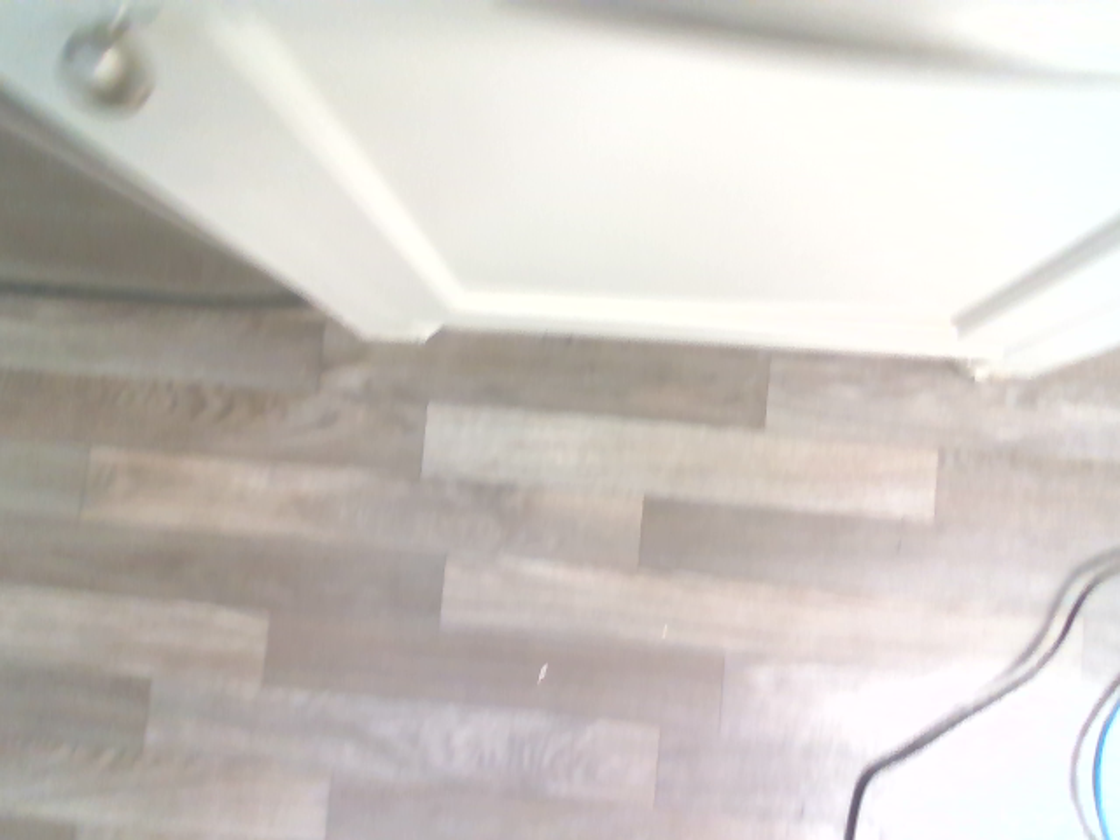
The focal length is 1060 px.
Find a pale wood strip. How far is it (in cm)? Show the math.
Location: (487, 445)
Edges: (425, 437), (936, 485)
Apparent size = √((936 − 425)² + (485 − 437)²) = 513 px
Physical size ≈ 44.4 cm
Depth = focal length × physical size / apparent size = 1060 × 44.4 / 513 = 91.7 cm
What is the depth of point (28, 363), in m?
0.963
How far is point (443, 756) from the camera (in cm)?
92.1
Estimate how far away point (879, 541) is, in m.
0.912
